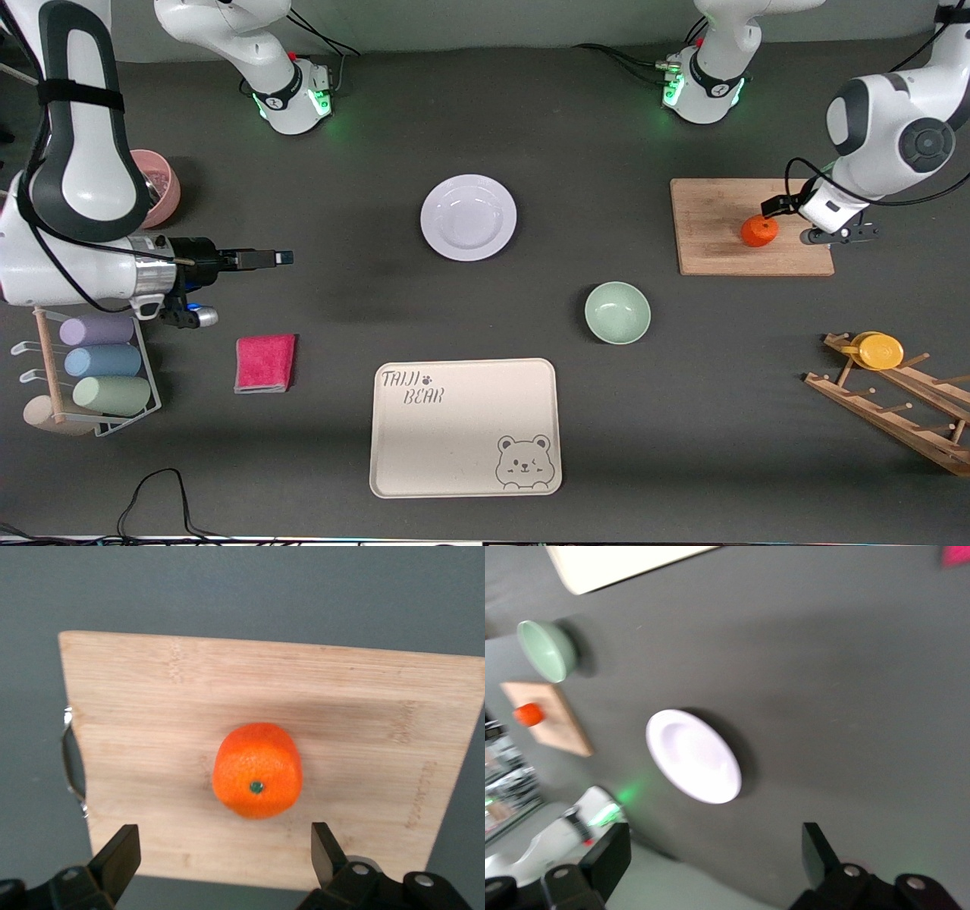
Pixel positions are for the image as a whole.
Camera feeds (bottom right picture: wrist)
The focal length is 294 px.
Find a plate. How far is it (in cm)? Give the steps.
Location: (694, 755)
Edges: (653, 716), (734, 798)
Apparent span = √((734 - 653)² + (798 - 716)²) = 115 px
Physical span ≈ 21.8 cm
Distance = focal length · physical span / apparent span = 294 · 21.8 / 115 = 55.7 cm
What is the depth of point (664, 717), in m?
0.54
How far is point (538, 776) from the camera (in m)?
1.44
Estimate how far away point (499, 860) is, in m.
0.87
